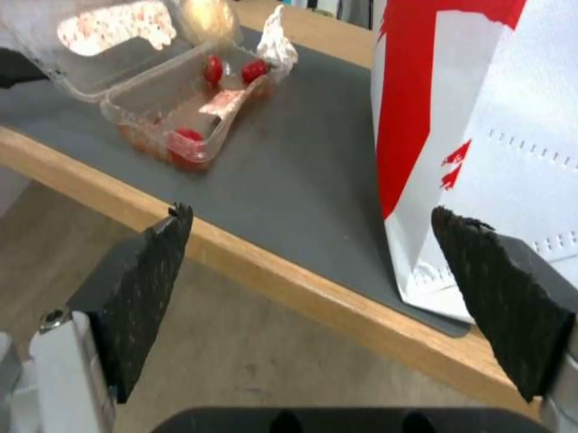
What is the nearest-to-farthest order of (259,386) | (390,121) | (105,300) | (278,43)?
(105,300) → (390,121) → (278,43) → (259,386)

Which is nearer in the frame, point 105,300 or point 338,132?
point 105,300

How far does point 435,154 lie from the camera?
172 mm

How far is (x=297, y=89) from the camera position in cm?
40.7

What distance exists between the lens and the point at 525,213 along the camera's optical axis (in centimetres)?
16.0

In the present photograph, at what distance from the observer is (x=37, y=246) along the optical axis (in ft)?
3.368

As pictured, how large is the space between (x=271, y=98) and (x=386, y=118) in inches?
7.67

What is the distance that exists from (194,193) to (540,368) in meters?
0.228

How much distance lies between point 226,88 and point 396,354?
27.9cm

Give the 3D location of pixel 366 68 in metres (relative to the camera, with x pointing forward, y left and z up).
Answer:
(0.515, -0.135, 0.194)

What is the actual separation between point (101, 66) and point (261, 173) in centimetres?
18.2

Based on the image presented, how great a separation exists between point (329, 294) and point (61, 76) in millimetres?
279

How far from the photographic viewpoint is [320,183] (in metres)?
0.280

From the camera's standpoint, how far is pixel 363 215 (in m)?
0.260

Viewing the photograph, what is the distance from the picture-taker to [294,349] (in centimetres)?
98.3

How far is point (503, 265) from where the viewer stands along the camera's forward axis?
3.49 inches

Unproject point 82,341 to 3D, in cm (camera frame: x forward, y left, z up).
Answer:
(6.5, 4.6, -2.1)

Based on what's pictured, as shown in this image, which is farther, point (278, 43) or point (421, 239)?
point (278, 43)

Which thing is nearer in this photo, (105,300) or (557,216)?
(105,300)

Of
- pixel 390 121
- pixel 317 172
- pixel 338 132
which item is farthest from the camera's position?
pixel 338 132

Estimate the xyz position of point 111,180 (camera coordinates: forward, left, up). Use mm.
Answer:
(242, 149, 21)

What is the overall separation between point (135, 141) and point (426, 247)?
24.2cm

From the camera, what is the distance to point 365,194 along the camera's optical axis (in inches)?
11.04
